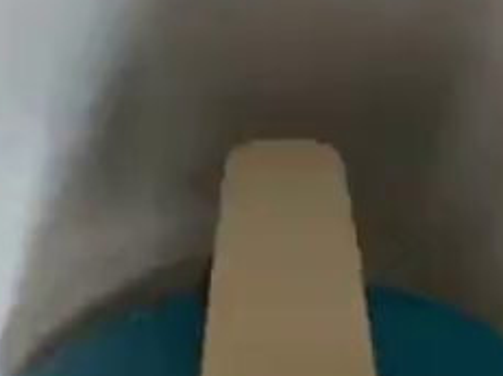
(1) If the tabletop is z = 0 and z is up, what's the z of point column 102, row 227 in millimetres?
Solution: 0 mm.
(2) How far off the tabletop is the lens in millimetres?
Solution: 220 mm.
